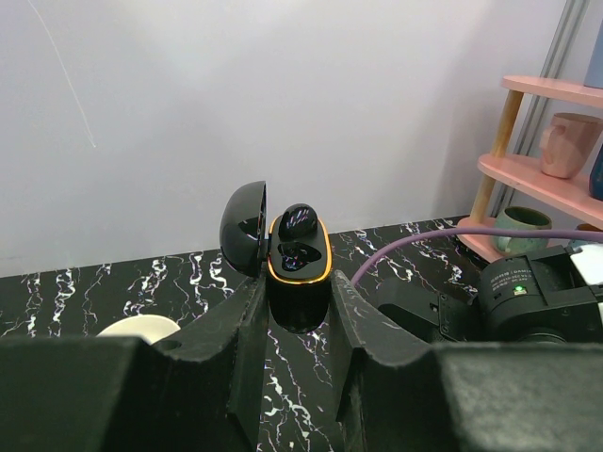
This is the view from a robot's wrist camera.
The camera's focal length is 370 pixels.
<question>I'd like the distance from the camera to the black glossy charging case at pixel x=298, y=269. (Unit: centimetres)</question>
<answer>Depth: 13 centimetres.</answer>
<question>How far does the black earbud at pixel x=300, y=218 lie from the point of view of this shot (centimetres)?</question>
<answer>Roughly 15 centimetres from the viewpoint.</answer>
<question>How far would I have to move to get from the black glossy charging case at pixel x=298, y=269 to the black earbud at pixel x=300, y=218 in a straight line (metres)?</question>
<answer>About 0.03 metres apart.</answer>
